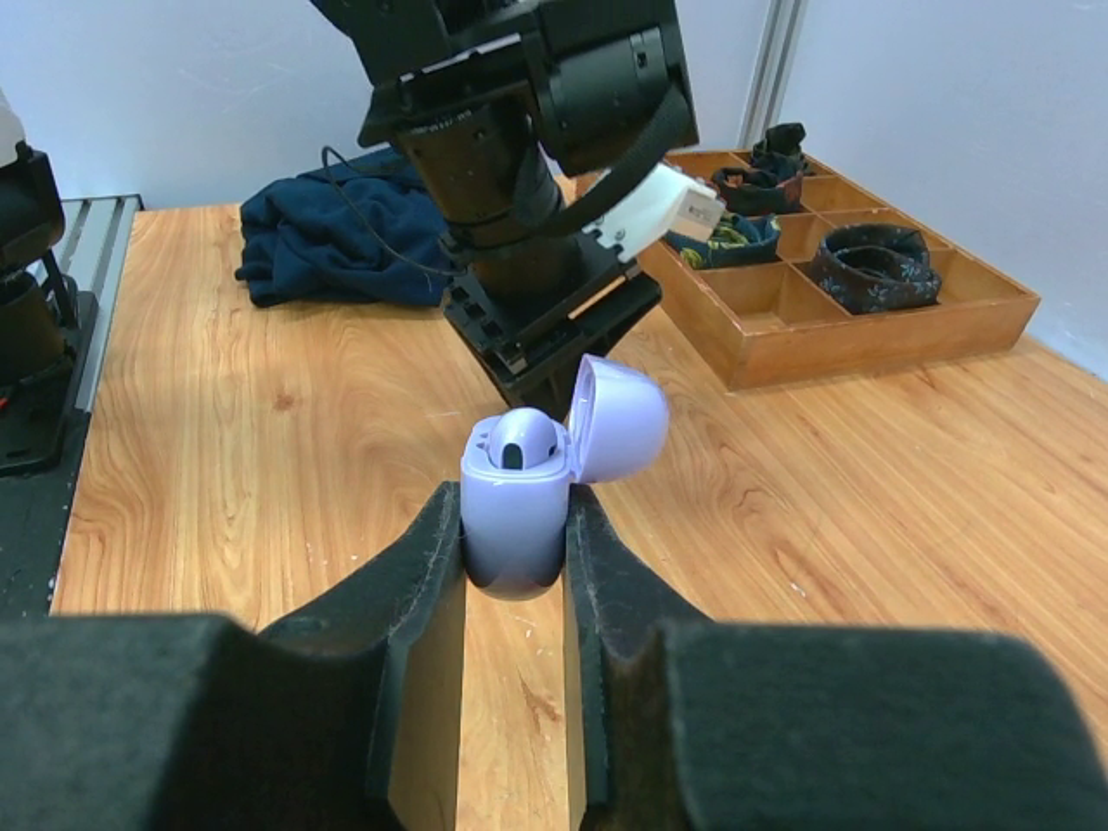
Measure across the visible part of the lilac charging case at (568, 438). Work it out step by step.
Real size ≈ 4.6 cm
Edges: (466, 563), (626, 368)
Apparent size = √((626 - 466)² + (563 - 368)²) = 252 px
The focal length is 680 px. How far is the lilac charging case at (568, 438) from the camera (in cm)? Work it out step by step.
Depth = focal length × real size / apparent size = 680 × 4.6 / 252 = 12.4 cm
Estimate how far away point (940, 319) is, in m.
0.497
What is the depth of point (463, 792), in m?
0.263
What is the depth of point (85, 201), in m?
0.659
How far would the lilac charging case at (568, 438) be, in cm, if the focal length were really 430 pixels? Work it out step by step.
Depth = focal length × real size / apparent size = 430 × 4.6 / 252 = 7.8 cm
